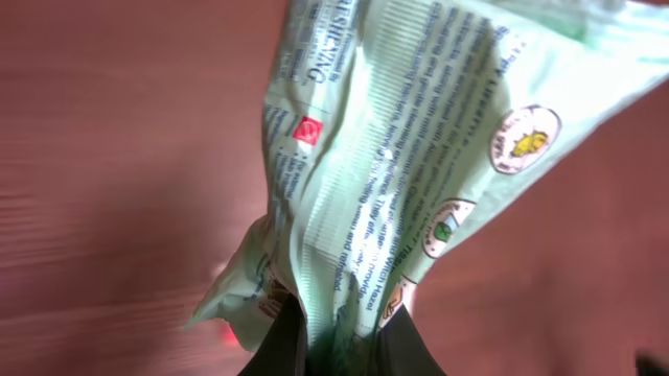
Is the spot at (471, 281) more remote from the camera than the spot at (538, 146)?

yes

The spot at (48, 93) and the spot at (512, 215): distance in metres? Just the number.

0.55

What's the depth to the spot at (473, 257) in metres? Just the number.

0.45

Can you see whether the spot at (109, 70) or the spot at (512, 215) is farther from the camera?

spot at (512, 215)

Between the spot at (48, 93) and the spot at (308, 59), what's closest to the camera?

spot at (308, 59)

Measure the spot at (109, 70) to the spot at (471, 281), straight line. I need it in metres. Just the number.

0.47

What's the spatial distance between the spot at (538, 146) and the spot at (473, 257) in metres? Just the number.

0.41

